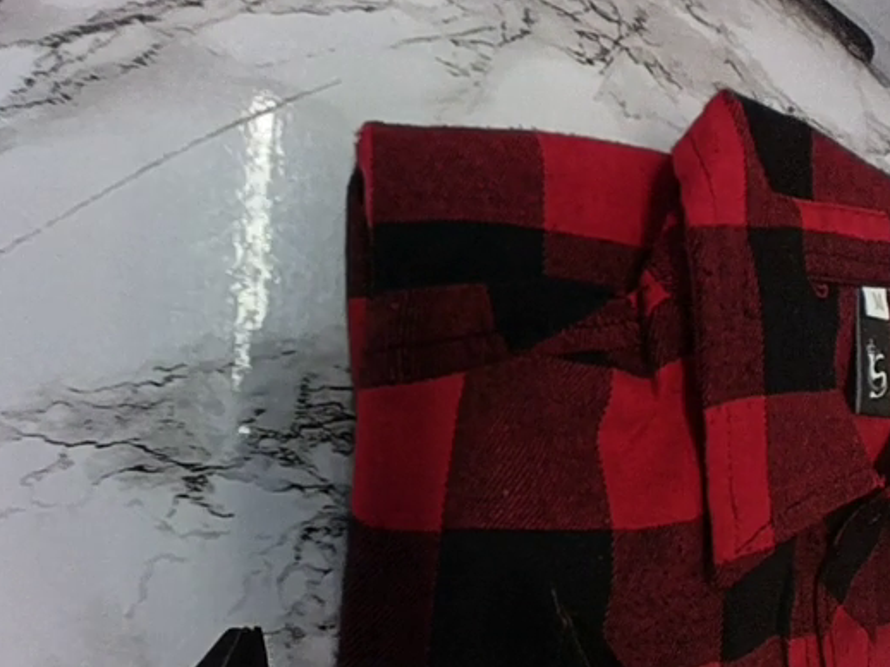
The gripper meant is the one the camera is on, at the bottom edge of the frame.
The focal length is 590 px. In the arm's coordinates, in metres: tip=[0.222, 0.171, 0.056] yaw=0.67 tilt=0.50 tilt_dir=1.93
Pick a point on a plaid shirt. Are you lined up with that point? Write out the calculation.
Plaid shirt: at (602, 463)
Going straight down, the gripper lands at: (385, 642)
Gap right in the picture ≈ 0.046 m
Gap up in the picture ≈ 0.030 m
Picture right, in the arm's axes = (cos(yaw), sin(yaw)) = (cos(0.67), sin(0.67)) = (0.784, 0.621)
Picture up, in the arm's axes = (-sin(yaw), cos(yaw)) = (-0.621, 0.784)
Move = gap right * picture right + gap up * picture up = 0.046 * (0.784, 0.621) + 0.030 * (-0.621, 0.784) = (0.017, 0.052) m
New position = tip + move = (0.222, 0.171) + (0.017, 0.052) = (0.239, 0.223) m
Distance to move = sqrt(0.017^2 + 0.052^2) = 0.055 m
Lined up (within 0.02 m)? 0.055 >= 0.02, so no
